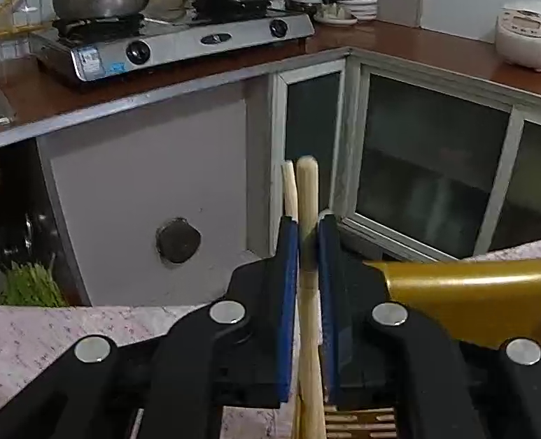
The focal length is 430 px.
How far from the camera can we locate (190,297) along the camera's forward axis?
126.2cm

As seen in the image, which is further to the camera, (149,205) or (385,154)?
(385,154)

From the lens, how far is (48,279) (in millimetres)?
898

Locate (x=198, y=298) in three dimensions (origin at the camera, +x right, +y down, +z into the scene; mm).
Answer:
(-218, 246, 1293)

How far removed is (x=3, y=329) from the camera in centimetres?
31.0

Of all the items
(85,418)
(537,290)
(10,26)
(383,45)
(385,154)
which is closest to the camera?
(85,418)

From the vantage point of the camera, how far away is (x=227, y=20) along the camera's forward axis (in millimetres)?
998

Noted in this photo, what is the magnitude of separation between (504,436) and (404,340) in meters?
0.027

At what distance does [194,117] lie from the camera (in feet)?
3.272

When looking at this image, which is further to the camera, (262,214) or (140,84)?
(262,214)

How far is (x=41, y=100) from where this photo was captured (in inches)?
29.13

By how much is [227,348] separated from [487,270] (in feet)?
0.408

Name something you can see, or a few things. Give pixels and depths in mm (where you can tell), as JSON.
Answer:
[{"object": "L-shaped counter", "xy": [447, 42]}, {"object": "gas stove", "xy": [174, 42], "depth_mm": 868}, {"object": "rice cooker", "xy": [531, 36], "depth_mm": 968}, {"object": "gold perforated utensil holder", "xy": [489, 291], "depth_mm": 157}, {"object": "upright pale wooden chopstick", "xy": [307, 189], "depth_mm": 130}]

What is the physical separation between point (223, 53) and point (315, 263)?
987mm

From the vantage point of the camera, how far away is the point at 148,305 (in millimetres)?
1134

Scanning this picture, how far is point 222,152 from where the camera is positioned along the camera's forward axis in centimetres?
111.7

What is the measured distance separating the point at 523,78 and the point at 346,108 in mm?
550

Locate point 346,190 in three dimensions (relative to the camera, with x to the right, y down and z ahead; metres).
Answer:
(0.258, -0.096, 1.453)
